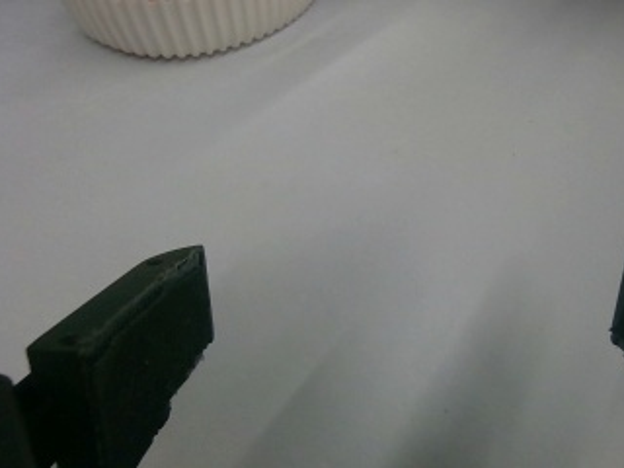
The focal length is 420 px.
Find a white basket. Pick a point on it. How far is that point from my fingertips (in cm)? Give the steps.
Where the fingertips would meet: pixel (410, 262), depth ≈ 11.4 cm
White basket: pixel (151, 28), depth ≈ 20.4 cm
Ahead = object depth - fingertip depth = 20.4 - 11.4 = 9.0 cm
Right of the fingertips ≈ -11.8 cm
Down from the fingertips ≈ -10.7 cm
Straight-line distance = √(ahead² + right² + down²) = √(9.0² + (-11.8)² + (-10.7)²) = 18.3 cm
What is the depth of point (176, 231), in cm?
16.1
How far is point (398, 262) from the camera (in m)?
0.159
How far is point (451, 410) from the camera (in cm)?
12.8
